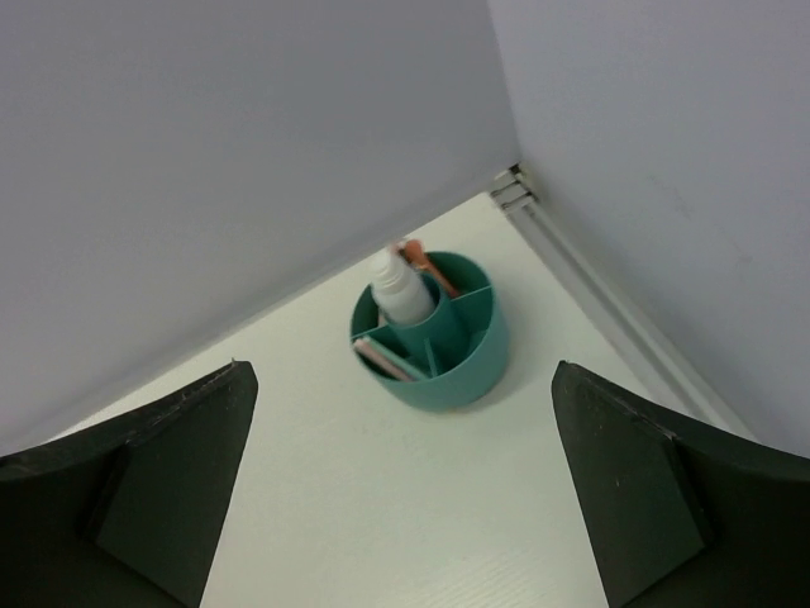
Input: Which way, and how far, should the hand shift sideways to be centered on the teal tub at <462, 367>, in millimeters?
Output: 53 millimetres right.
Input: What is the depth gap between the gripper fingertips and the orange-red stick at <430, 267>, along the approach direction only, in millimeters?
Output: Approximately 279 millimetres.
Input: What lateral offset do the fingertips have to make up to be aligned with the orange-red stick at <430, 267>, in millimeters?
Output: 29 millimetres right.
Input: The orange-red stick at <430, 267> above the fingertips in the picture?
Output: Yes.
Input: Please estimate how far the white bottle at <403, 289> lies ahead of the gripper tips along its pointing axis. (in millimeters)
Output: Approximately 204 millimetres.
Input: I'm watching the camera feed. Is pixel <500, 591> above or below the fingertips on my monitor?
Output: Below.
